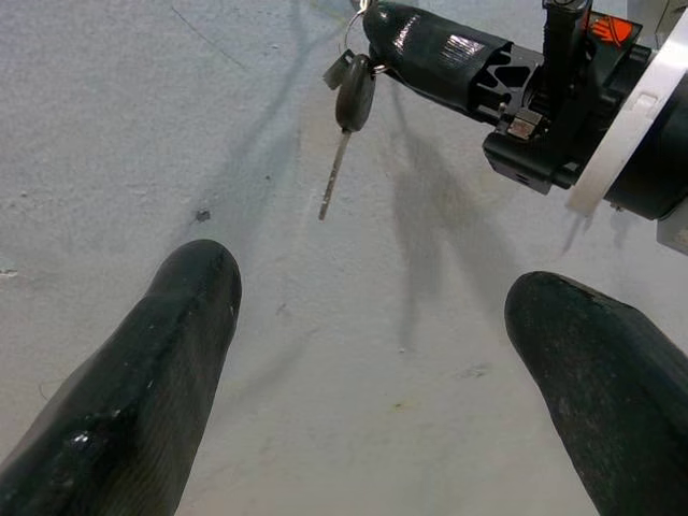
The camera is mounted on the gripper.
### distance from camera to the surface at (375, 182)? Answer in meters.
0.267 meters

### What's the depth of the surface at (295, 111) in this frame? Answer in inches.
9.2 inches

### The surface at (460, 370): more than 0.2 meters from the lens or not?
Yep

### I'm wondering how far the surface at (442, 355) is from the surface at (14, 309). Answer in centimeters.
28.7 centimeters

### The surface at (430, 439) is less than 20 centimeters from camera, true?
Nope

